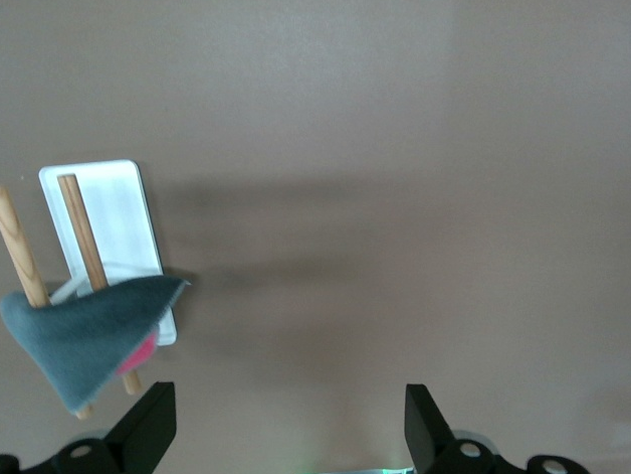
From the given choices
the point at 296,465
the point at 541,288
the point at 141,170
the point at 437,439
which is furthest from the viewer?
the point at 296,465

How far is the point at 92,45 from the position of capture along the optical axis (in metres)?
0.403

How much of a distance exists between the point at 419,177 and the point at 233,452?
0.491 metres

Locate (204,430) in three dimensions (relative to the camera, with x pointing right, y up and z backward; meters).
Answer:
(-0.165, -0.288, -0.573)

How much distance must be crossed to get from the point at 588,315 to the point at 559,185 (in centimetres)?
21.1

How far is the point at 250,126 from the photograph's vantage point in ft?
1.445

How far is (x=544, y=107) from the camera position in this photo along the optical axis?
0.459m

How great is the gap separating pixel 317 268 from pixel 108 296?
0.786 ft

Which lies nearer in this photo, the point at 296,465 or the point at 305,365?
the point at 305,365

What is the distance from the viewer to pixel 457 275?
521mm

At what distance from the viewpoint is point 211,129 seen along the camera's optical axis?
1.437ft

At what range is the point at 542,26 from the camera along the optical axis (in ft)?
1.413

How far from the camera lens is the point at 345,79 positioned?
0.433 metres

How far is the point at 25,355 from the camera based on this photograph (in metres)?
0.511

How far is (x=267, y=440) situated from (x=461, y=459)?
1.846 ft

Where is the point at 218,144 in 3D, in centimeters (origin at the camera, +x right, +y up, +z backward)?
(-11.0, 10.5, -44.4)

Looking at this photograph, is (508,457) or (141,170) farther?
(508,457)

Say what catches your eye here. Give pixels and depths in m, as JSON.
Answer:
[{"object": "towel", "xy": [88, 334], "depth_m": 0.364}, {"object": "rack", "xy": [104, 212], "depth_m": 0.457}]
